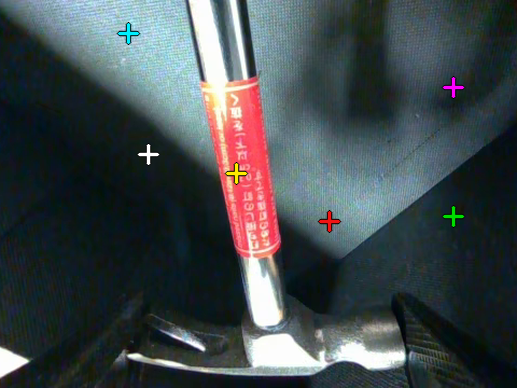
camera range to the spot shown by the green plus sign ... 125 mm
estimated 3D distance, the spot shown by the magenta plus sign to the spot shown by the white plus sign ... 119 mm
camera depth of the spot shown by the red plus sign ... 157 mm
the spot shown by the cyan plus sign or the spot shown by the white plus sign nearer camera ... the spot shown by the cyan plus sign
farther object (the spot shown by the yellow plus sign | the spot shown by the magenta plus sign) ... the spot shown by the magenta plus sign
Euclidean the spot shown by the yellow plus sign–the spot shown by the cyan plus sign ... 90 mm
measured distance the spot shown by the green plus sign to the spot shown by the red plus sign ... 51 mm
